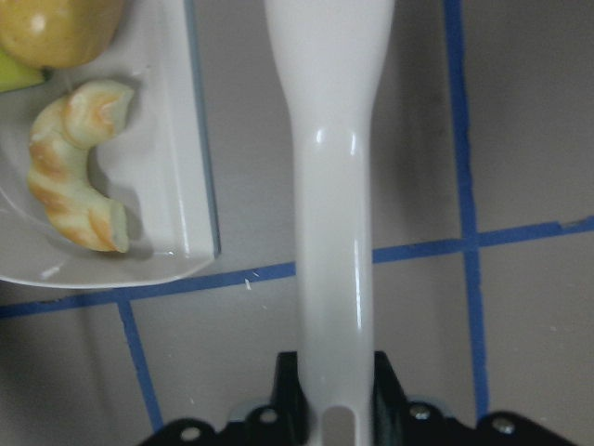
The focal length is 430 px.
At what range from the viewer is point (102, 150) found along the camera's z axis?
0.913 feet

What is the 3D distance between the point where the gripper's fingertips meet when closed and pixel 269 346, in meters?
0.149

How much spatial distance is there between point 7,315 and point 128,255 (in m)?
0.114

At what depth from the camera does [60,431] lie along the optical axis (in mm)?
336

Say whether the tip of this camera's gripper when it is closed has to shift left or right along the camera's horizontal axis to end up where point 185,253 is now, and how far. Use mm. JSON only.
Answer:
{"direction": "left", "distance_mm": 88}

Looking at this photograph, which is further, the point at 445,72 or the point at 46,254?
the point at 46,254

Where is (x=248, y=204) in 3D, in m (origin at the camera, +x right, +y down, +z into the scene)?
(-0.033, -0.013, 0.280)

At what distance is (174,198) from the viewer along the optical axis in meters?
0.282

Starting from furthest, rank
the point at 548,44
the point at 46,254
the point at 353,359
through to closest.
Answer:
the point at 46,254 → the point at 548,44 → the point at 353,359

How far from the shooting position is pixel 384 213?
0.896 ft

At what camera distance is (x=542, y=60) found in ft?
0.801

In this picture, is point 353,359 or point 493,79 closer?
point 353,359

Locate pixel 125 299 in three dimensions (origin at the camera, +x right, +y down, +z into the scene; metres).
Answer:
(-0.122, 0.053, 0.305)

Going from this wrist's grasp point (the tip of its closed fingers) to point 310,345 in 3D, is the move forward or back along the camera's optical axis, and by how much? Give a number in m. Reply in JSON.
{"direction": "back", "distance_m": 0.036}

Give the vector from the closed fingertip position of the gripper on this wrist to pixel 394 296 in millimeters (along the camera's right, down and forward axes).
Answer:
(52, -10, 126)

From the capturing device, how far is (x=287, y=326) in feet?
0.979

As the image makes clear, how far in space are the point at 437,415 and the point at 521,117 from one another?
20.4cm

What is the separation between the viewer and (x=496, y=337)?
28.7 centimetres

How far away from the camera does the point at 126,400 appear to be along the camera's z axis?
324mm

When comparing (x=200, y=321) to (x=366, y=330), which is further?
(x=200, y=321)

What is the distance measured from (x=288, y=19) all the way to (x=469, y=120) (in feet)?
0.568

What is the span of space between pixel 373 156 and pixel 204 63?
0.117 m

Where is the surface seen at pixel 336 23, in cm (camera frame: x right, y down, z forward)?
(1.0, -5.3, 11.4)

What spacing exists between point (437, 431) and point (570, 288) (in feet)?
0.723

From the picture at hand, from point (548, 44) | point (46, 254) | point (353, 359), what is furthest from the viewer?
point (46, 254)

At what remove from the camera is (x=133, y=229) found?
289mm

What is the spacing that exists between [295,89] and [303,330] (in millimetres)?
69
